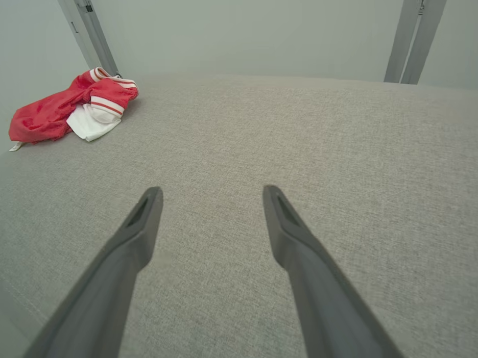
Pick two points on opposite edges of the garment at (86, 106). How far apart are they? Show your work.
True size ≈ 21.0 cm
Endpoints: (24, 142), (133, 81)
Size in pixels = √((133 − 24)² + (142 − 81)²) = 125 px
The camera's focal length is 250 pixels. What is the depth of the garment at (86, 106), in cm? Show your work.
Distance from the camera = focal length × true size ÷ size in pixels = 250 × 21.0 ÷ 125 = 42.0 cm
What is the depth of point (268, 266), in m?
0.192
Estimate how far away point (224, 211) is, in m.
0.235
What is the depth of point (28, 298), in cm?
24.1
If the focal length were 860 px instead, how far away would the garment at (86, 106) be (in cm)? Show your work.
Distance from the camera = focal length × true size ÷ size in pixels = 860 × 21.0 ÷ 125 = 144.5 cm
